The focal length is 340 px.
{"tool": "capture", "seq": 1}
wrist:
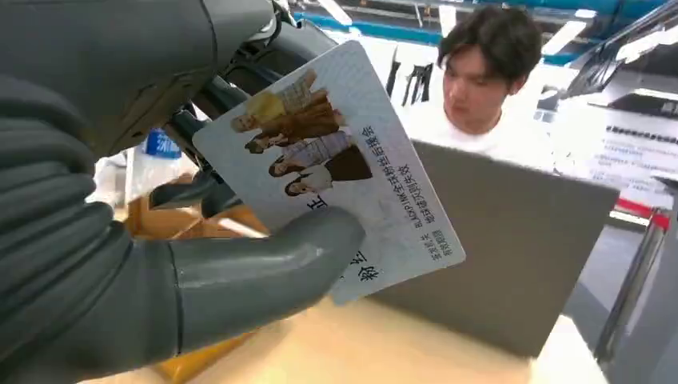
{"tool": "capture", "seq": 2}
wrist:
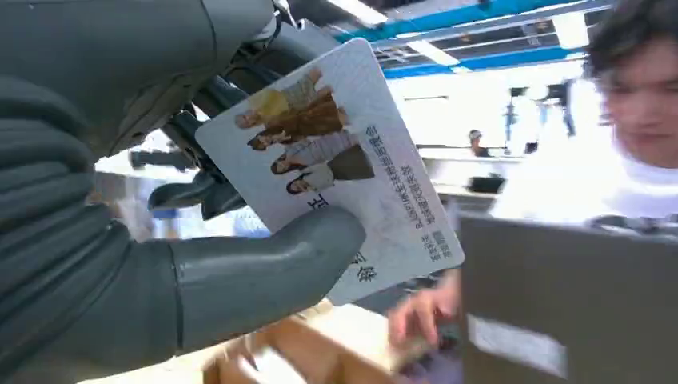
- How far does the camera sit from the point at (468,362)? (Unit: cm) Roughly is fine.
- I'd say 31 centimetres.
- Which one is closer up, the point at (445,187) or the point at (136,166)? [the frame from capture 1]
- Looks like the point at (445,187).
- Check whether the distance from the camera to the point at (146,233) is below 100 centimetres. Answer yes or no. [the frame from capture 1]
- yes
